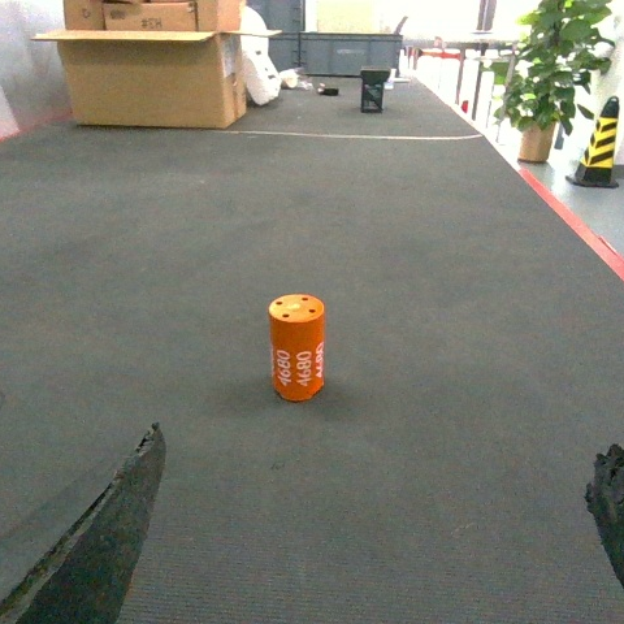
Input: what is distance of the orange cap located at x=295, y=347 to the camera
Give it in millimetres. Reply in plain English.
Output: The z-distance from the camera to the orange cap located at x=295, y=347 is 415 mm.
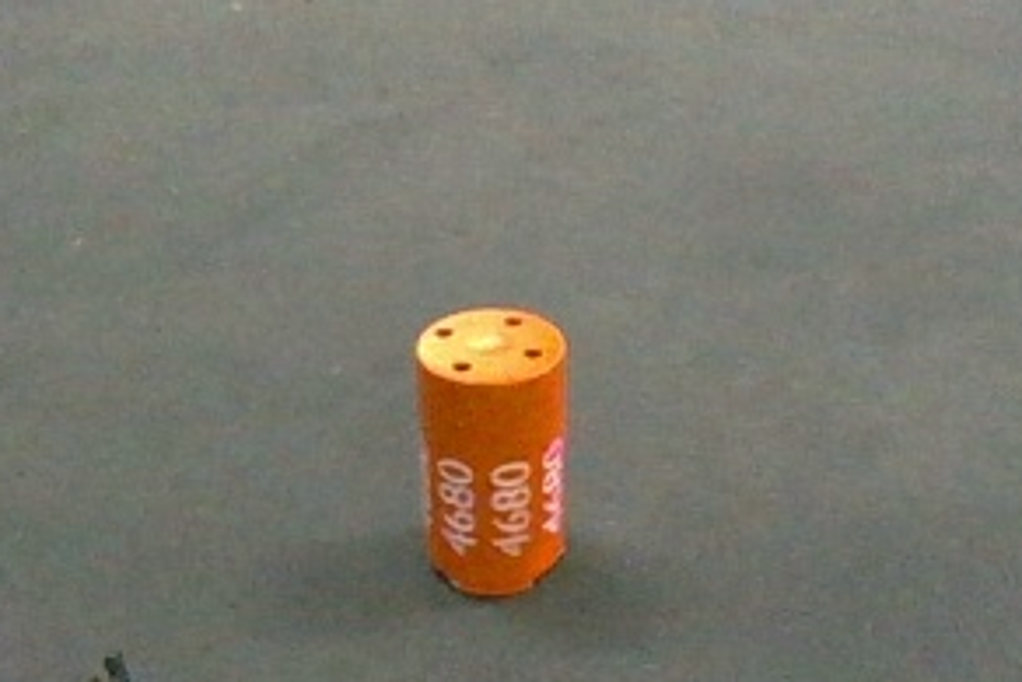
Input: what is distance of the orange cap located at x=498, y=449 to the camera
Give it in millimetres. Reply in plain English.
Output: The z-distance from the camera to the orange cap located at x=498, y=449 is 414 mm.
